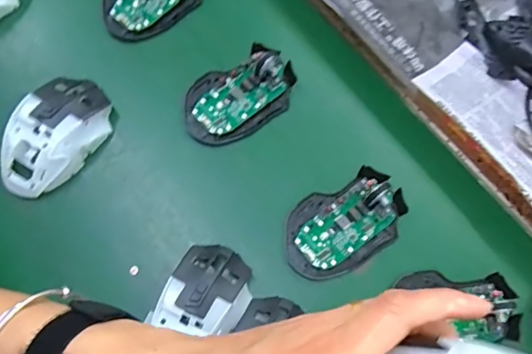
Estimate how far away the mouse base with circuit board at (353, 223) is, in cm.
41.8
